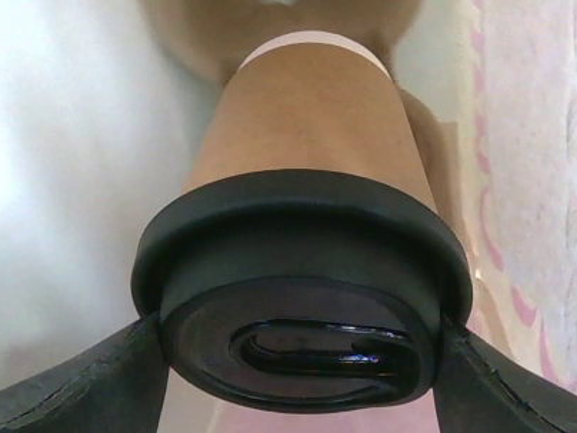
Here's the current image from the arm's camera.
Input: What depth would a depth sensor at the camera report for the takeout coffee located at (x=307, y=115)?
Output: 164 millimetres
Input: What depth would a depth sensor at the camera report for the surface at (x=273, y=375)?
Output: 145 millimetres
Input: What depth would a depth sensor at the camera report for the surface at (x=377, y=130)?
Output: 166 millimetres
